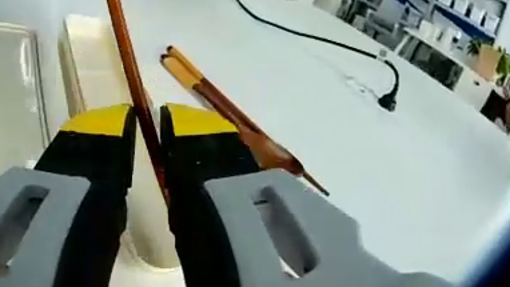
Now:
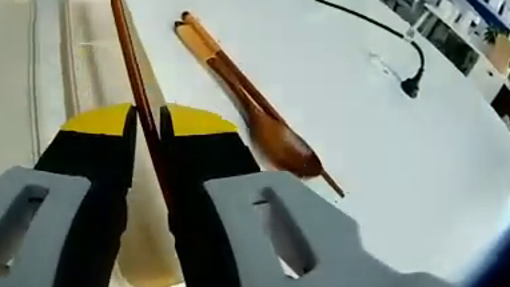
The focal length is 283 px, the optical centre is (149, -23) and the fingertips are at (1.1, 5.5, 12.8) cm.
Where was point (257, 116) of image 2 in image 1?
[240, 130]
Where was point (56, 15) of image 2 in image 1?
[56, 48]
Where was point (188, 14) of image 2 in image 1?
[172, 47]
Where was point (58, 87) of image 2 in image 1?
[63, 113]
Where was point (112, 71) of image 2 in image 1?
[110, 95]
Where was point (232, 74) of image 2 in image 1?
[216, 97]
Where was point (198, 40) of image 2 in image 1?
[183, 69]
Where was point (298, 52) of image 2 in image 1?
[276, 79]
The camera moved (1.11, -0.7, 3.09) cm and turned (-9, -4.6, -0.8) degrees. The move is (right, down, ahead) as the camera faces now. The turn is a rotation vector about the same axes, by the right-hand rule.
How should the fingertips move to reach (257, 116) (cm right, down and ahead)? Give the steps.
Match in image 1: (240, 130)
Lens distortion: too large to triangulate
Estimated depth ≈ 17.4 cm
Right of the camera ≈ 7.7 cm
Down from the camera ≈ 10.0 cm
Offset = (right, down, depth) - fingertips = (7.7, 10.0, 17.4) - (1.1, 5.5, 12.8) = (6.6, 4.5, 4.6) cm
Would closing now pinch that exact spot? no
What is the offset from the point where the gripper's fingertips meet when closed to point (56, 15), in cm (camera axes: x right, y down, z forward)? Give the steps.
Match in image 1: (56, 48)
Lens distortion: too large to triangulate
Estimated depth ≈ 23.1 cm
Right of the camera ≈ -8.0 cm
Down from the camera ≈ 3.2 cm
Offset = (right, down, depth) - fingertips = (-8.0, 3.2, 23.1) - (1.1, 5.5, 12.8) = (-9.1, -2.3, 10.3) cm
Would closing now pinch that exact spot? no
